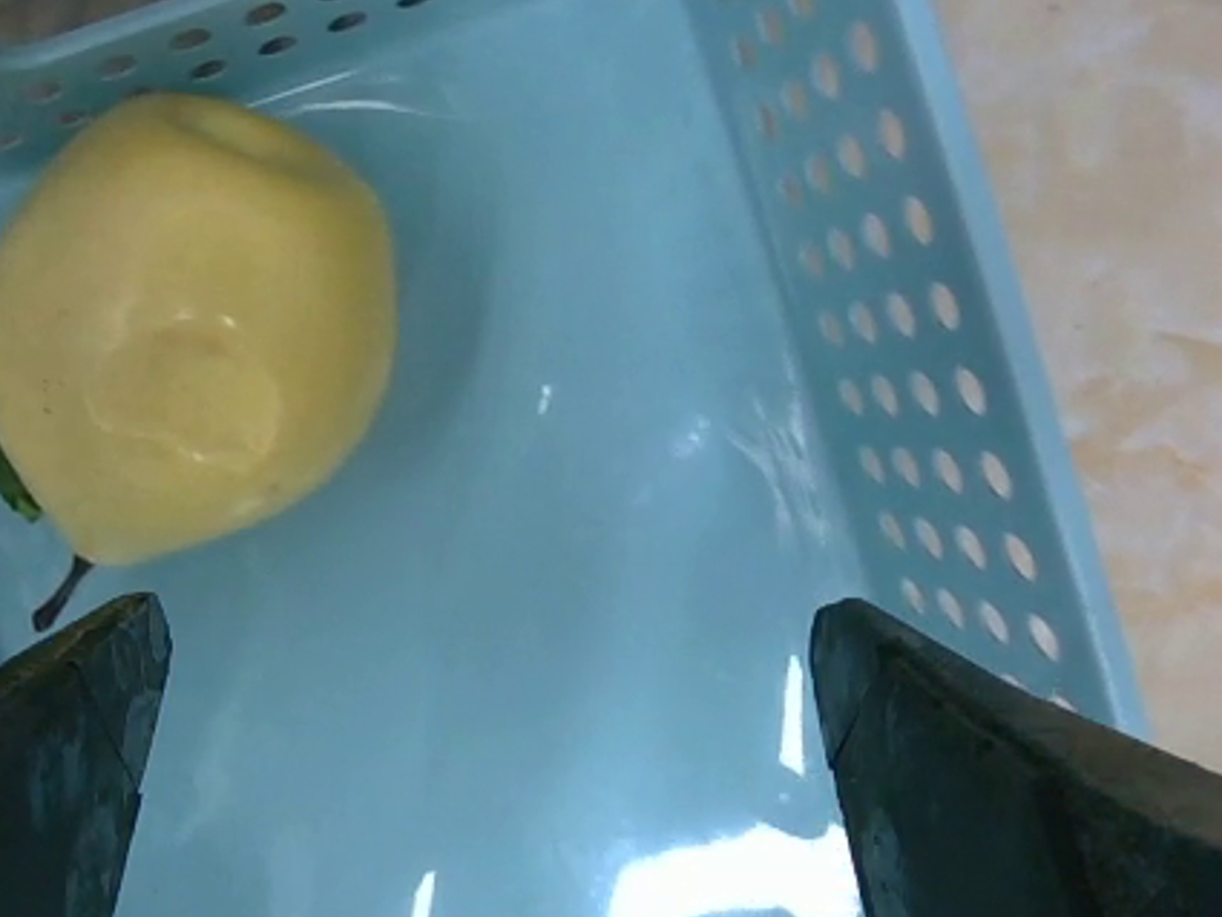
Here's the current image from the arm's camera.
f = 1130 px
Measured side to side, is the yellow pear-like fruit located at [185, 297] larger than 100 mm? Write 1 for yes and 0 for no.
0
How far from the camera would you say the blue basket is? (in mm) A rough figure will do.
257 mm.
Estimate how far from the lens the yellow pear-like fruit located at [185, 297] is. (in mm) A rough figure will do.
178 mm.
